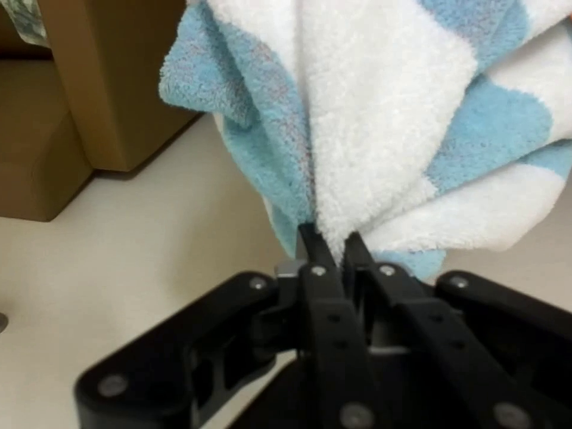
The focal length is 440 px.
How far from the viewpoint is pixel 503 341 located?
115 mm

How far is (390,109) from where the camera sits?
154 millimetres

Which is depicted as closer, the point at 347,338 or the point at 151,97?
the point at 347,338

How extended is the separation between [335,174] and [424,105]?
38 mm

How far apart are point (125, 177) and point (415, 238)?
37.02 inches

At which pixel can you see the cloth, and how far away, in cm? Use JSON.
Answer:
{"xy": [381, 107], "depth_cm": 15.4}

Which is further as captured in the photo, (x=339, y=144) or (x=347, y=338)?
(x=339, y=144)

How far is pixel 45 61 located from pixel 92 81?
15.51 inches

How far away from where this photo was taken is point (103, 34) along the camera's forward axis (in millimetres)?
819

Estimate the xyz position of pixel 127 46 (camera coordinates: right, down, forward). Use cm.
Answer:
(-33.4, -35.4, 89.8)

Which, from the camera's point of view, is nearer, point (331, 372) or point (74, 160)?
point (331, 372)

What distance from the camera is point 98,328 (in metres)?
0.63

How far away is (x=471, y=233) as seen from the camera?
0.17 metres

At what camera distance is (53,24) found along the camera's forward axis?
2.604ft

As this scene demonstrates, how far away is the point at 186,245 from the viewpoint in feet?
2.60

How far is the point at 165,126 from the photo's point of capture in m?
1.08

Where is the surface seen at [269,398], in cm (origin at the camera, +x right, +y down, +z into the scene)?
(-0.3, 3.6, 8.5)

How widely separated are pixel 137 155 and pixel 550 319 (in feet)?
3.15
